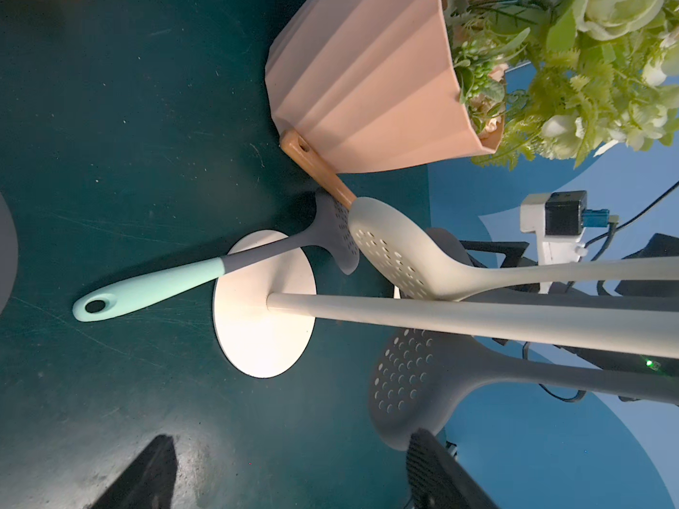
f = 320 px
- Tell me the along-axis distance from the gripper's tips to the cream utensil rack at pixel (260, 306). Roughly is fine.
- 20 centimetres
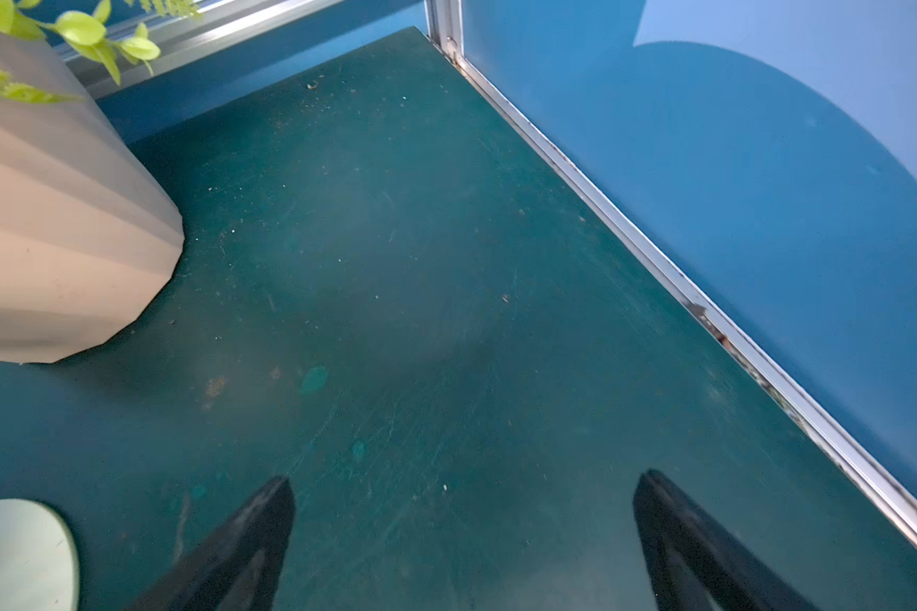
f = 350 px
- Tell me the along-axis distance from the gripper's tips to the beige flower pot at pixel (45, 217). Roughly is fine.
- 13 centimetres
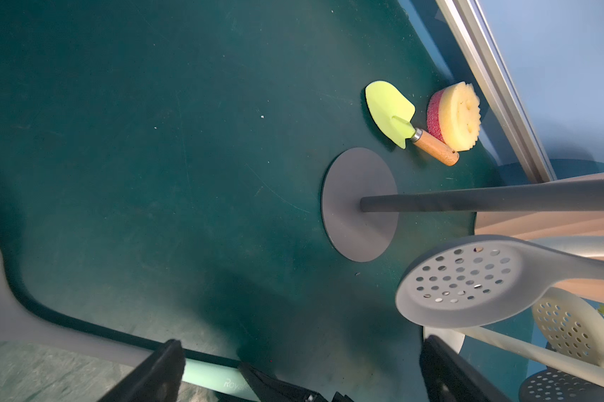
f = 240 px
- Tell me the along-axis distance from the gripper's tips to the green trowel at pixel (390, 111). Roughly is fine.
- 29 centimetres
